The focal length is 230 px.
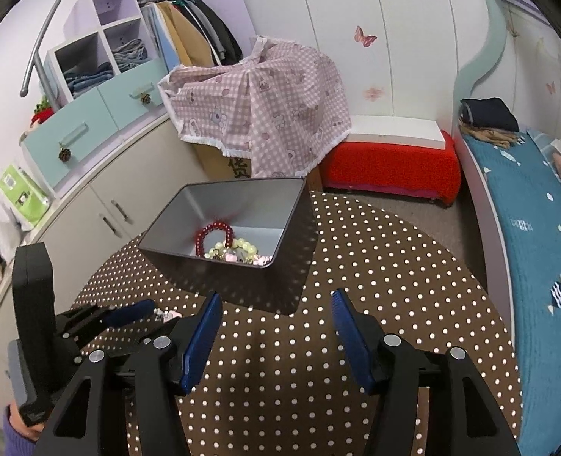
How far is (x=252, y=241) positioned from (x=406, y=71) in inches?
53.25

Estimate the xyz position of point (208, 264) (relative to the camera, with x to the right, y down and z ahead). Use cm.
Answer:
(-5.1, 2.5, 15.8)

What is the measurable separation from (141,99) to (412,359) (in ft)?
3.863

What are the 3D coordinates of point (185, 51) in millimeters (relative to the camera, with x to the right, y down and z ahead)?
(-449, -869, 833)

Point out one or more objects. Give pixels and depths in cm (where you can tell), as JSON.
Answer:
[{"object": "blue cover", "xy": [536, 230]}, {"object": "red bead bracelet", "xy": [212, 234]}, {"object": "pink checked cloth", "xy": [264, 112], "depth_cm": 70.8}, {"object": "cream cabinet", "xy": [101, 211], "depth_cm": 66.9}, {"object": "charm", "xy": [167, 315], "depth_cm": 20.2}, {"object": "pale yellow bead bracelet", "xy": [237, 249]}]

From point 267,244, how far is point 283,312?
8.1 centimetres

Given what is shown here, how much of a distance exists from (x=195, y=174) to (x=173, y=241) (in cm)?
92.8

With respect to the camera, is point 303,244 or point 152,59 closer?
point 303,244

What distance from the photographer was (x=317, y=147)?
101.3 centimetres

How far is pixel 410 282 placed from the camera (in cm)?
17.3

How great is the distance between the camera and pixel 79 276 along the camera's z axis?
59.7 cm

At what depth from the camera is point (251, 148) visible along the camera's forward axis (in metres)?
0.748

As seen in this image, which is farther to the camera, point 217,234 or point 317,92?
point 317,92

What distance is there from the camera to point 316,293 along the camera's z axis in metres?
0.192

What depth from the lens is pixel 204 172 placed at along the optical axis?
1120mm

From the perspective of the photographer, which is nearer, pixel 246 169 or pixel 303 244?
pixel 303 244

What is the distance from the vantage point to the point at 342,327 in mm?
93

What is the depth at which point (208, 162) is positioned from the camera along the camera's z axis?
105.0 cm
